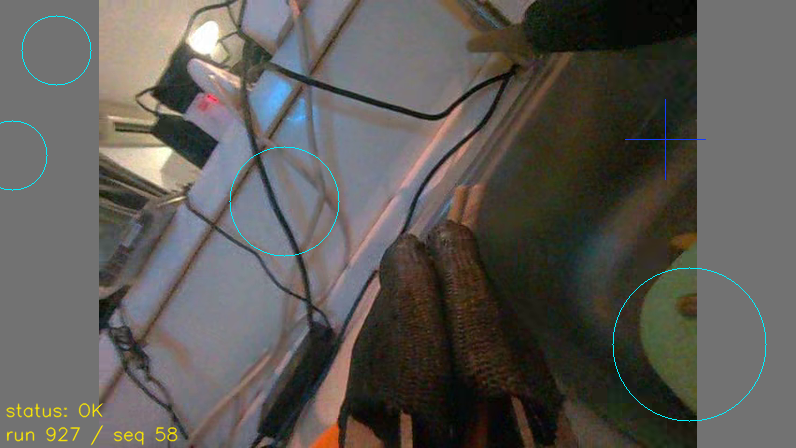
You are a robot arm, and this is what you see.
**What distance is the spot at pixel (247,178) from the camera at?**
42.4 centimeters

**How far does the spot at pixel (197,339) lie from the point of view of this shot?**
46.1 centimeters

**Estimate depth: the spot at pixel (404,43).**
41.9 centimeters

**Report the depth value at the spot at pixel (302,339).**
47.9 centimeters

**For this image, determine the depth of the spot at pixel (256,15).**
36.8 centimeters

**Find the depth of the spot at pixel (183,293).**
44.6 centimeters

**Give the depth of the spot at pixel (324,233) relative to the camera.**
46.2 centimeters

